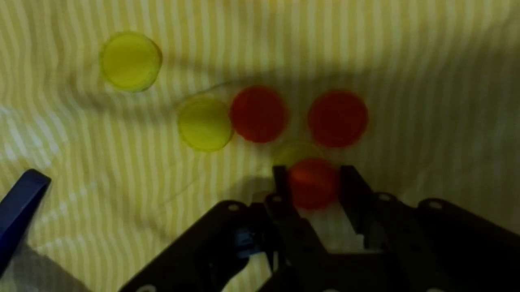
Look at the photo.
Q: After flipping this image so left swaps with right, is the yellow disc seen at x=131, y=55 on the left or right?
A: right
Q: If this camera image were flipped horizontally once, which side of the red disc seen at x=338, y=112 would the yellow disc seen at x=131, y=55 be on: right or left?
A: right
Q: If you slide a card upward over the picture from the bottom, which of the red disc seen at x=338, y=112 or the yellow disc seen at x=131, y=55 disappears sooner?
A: the red disc
